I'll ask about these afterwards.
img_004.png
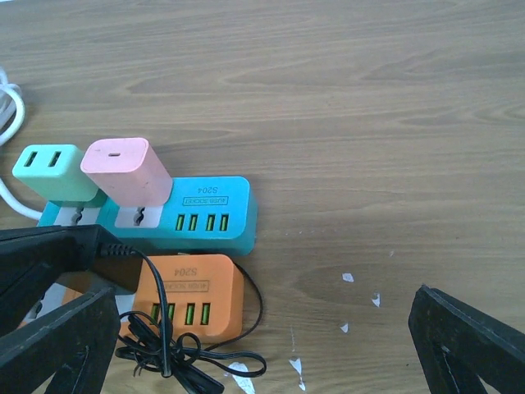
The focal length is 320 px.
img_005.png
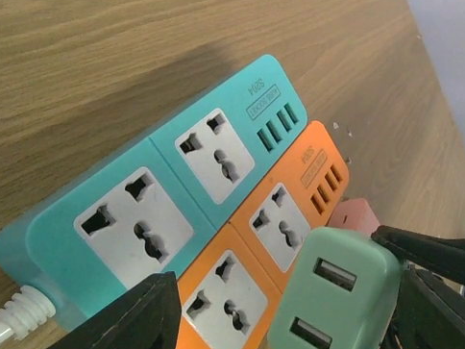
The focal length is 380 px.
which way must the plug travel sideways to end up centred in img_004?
right
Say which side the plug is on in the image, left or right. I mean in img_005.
right
